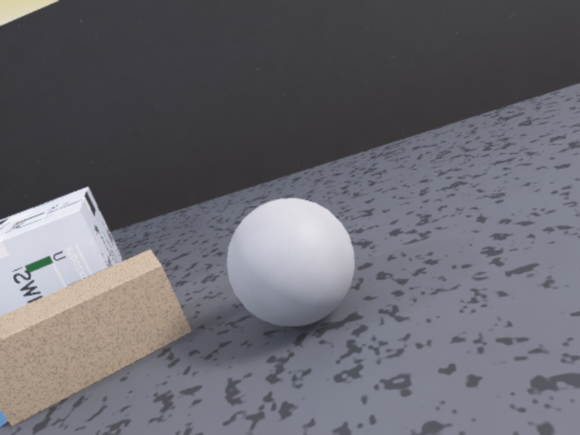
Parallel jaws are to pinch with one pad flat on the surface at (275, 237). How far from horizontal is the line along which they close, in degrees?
43°
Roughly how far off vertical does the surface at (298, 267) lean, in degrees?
14°
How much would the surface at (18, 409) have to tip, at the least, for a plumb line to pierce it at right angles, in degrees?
90°
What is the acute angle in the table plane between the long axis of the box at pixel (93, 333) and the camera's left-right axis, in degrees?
26°
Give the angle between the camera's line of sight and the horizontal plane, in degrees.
16°
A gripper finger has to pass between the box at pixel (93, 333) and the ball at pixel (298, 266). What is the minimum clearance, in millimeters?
49 mm
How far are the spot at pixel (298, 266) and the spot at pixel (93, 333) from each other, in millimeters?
143 mm
